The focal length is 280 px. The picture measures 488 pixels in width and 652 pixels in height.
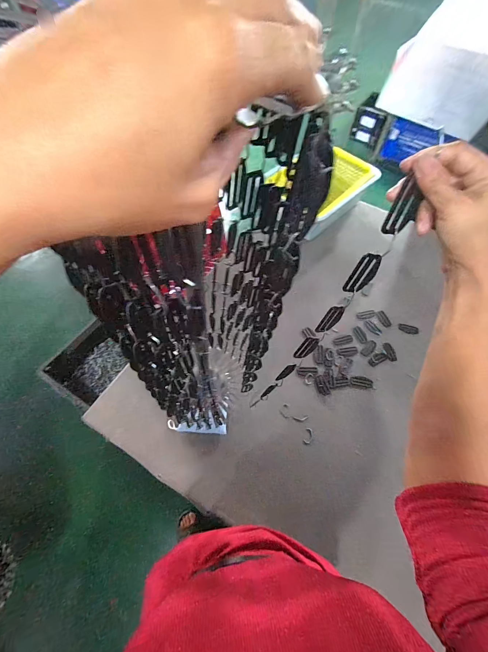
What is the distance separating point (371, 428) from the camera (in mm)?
728

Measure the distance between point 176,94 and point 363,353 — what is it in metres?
0.861

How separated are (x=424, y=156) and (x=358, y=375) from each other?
0.650 meters

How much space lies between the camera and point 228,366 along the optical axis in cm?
72.3

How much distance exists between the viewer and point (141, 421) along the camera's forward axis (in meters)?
0.758

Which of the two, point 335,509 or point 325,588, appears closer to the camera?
point 325,588

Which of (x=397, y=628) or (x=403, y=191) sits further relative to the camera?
(x=403, y=191)

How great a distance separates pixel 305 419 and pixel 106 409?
1.761 ft

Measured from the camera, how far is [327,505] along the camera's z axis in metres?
0.631

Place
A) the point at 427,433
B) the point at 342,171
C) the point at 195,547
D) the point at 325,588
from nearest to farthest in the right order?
the point at 325,588
the point at 427,433
the point at 195,547
the point at 342,171

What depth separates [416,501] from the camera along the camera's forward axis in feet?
0.831

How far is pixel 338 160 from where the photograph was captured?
112.2cm

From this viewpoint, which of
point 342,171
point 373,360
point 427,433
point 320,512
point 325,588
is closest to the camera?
point 325,588

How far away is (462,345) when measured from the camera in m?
0.255

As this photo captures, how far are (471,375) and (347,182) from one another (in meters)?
1.071

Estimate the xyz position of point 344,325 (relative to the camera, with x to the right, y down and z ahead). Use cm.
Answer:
(31.4, 0.7, 88.4)

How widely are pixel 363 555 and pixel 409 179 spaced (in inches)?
27.70

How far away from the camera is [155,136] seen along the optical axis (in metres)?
0.088

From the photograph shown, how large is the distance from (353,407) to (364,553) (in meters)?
0.328

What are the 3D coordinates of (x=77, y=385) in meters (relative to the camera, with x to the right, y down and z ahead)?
(-0.550, 0.205, 0.922)

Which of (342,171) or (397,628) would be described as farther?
(342,171)

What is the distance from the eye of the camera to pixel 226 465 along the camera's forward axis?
0.673m

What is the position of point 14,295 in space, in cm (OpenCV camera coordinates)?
(-49.2, -5.8, 61.5)
